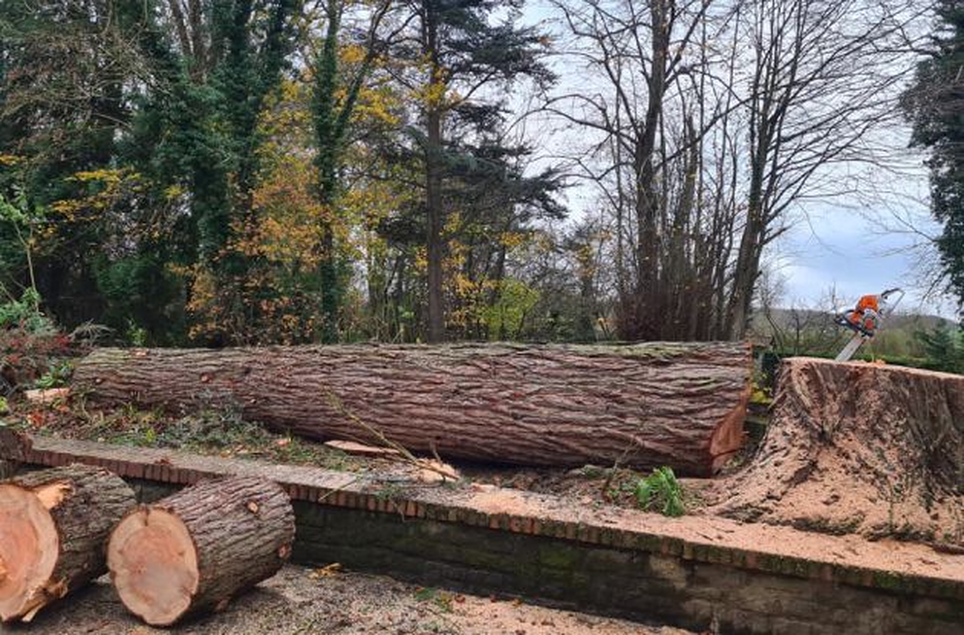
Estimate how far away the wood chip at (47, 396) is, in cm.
552.7
